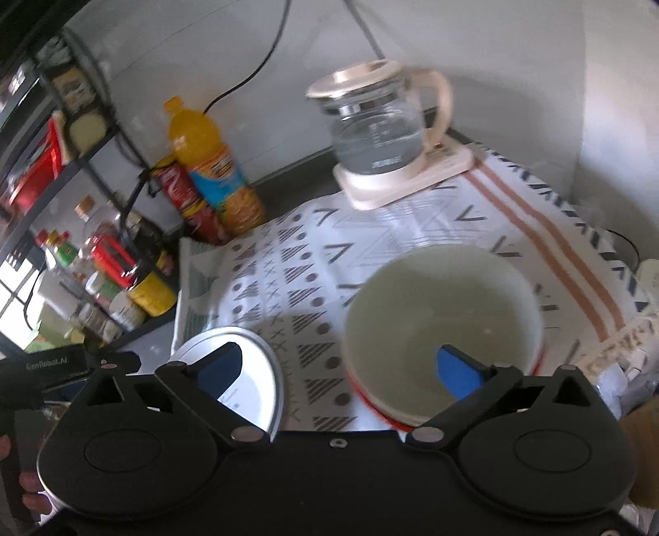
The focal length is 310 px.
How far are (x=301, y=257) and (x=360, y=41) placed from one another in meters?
0.399

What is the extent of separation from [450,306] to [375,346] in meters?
0.080

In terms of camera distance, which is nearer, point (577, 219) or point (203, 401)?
point (203, 401)

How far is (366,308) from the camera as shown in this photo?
25.1cm

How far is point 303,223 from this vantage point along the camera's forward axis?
0.502 m

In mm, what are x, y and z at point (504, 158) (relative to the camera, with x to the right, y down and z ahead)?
(286, -196, 448)

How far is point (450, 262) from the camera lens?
0.835ft

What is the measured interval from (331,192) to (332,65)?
237mm

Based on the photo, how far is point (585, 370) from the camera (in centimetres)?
23.2

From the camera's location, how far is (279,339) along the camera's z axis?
1.227ft

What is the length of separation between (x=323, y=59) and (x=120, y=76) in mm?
362

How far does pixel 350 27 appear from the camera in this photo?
0.406 m

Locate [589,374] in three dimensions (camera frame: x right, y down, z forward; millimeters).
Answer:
(266, 108, 231)

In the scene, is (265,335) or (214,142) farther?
(214,142)

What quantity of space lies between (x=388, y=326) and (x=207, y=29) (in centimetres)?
51.6

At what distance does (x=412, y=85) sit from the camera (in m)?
0.378

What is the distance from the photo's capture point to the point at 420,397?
0.776 ft

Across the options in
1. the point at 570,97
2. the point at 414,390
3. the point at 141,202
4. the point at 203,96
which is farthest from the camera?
the point at 570,97

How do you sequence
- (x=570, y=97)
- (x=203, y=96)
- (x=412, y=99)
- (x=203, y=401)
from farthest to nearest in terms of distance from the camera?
(x=570, y=97), (x=203, y=96), (x=412, y=99), (x=203, y=401)

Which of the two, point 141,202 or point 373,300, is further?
point 141,202

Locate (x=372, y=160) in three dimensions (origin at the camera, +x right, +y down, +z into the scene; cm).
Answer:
(4.9, -16.3, 42.2)

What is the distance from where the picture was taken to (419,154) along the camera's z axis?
17.21 inches

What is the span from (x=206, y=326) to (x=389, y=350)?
0.300 metres
